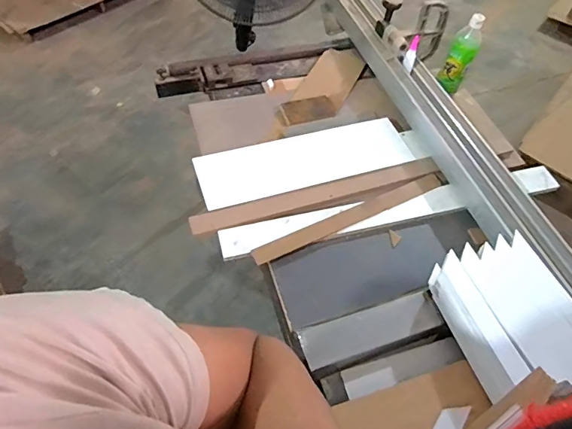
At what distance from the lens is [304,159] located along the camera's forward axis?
94.5 cm

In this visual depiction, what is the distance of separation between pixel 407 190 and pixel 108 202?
139.0cm

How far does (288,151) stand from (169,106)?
1.429 meters

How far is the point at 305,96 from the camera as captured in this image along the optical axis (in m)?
1.085

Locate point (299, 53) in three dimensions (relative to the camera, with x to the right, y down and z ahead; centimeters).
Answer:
(3.8, -46.2, 120.3)

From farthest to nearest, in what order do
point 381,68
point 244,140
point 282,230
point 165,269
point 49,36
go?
point 49,36 > point 165,269 > point 381,68 > point 244,140 > point 282,230

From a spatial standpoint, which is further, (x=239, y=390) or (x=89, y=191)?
(x=89, y=191)

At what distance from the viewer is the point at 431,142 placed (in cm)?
99.9

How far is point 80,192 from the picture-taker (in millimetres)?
1876

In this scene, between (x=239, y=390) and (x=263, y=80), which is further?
(x=263, y=80)

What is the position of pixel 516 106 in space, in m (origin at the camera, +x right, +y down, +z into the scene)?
(1.290, -0.604, 2.340)

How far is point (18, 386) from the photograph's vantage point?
0.181 meters

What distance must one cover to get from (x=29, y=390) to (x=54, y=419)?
17mm

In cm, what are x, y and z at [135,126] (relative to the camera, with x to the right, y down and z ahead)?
(-77.8, -45.2, 215.8)

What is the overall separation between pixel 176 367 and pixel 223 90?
0.928m

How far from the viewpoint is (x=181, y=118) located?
2082 mm

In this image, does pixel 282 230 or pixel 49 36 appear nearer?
pixel 282 230

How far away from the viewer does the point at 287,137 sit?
3.291ft

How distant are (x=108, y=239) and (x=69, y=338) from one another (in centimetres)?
168.6

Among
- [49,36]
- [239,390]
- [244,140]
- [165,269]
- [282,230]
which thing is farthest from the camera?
[49,36]

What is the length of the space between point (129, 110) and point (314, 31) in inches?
51.84

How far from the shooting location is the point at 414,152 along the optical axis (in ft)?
3.239

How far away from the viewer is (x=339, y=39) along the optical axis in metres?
1.219
